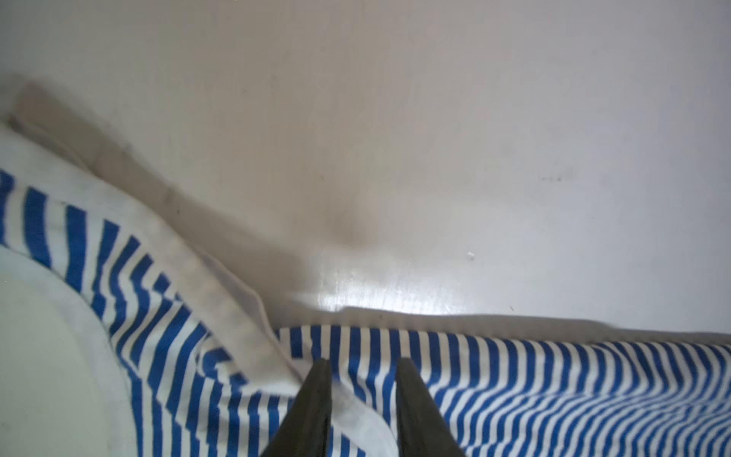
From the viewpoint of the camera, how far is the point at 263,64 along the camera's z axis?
8.7cm

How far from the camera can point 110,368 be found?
0.120 metres

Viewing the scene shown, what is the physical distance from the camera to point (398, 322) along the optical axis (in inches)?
4.80

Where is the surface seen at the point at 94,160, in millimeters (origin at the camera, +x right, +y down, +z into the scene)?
(-99, -23, 93)

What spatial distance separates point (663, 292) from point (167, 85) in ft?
0.764

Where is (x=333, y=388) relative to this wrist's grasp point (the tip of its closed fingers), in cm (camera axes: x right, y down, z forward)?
(-1.3, 1.5, 1.7)

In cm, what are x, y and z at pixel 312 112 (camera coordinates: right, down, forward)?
(-1.9, -3.9, 9.3)

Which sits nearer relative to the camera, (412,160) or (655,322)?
(412,160)

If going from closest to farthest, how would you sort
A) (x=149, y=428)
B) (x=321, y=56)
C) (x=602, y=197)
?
(x=321, y=56) < (x=602, y=197) < (x=149, y=428)

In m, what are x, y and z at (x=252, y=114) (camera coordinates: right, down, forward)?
(-0.040, -0.038, 0.091)

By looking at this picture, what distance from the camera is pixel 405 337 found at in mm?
121

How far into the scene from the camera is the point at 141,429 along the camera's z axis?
13.1 centimetres

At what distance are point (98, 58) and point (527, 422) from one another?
243 mm

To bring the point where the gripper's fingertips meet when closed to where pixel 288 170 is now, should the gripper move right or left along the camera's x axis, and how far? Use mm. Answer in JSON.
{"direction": "left", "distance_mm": 29}

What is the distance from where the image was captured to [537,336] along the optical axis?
13.0 cm

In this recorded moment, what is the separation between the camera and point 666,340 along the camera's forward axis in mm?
137

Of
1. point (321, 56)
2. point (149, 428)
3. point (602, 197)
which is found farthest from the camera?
point (149, 428)

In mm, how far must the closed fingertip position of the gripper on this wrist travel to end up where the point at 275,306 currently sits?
48

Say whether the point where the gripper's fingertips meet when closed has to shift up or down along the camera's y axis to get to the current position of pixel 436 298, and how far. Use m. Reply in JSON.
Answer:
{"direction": "up", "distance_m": 0.020}

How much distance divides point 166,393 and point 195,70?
0.417ft

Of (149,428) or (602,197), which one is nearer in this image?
(602,197)

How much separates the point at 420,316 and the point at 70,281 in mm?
149

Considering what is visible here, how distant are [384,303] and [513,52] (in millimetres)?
105

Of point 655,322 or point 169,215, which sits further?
point 655,322

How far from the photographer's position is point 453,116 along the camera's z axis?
96 mm

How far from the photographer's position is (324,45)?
8.7 centimetres

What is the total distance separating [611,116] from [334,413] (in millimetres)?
162
